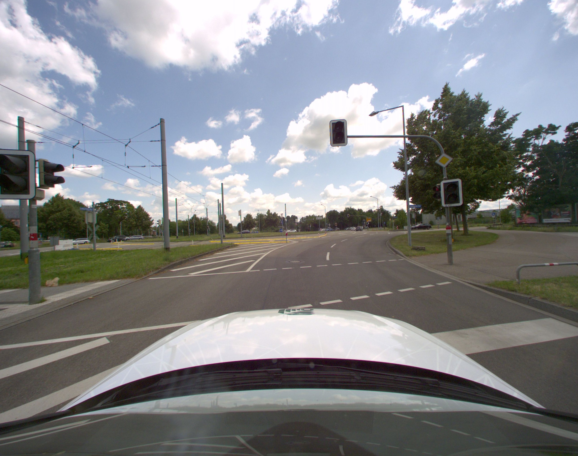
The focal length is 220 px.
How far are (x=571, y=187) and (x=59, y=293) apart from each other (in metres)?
58.0

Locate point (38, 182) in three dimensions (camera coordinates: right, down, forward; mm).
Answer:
(-5303, -903, 4499)

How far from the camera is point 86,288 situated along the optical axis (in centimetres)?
574

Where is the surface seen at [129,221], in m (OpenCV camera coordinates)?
(-51.04, -1.60, 67.37)

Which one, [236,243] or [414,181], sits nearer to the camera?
[414,181]

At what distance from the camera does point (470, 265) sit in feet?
25.8

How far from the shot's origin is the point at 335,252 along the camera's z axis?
1264 cm

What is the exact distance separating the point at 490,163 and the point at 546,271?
1164cm

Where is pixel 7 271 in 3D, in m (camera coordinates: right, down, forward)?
(-12.20, 1.89, 9.25)

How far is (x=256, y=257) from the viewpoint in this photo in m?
10.9

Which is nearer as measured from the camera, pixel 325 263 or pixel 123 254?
pixel 325 263

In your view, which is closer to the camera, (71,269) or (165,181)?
(71,269)

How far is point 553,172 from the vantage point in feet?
120

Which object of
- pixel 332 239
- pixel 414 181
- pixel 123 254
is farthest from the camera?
pixel 332 239

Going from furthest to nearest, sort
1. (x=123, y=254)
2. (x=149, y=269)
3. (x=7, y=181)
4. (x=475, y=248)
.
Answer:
(x=123, y=254) → (x=475, y=248) → (x=149, y=269) → (x=7, y=181)

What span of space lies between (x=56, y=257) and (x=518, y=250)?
87.6 ft

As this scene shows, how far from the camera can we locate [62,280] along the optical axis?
6761 mm

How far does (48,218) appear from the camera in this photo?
167ft

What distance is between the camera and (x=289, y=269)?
7728mm

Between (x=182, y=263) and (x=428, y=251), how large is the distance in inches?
473

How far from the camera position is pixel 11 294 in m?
5.54

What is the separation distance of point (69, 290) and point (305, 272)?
6.57 meters

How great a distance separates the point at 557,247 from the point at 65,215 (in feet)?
254
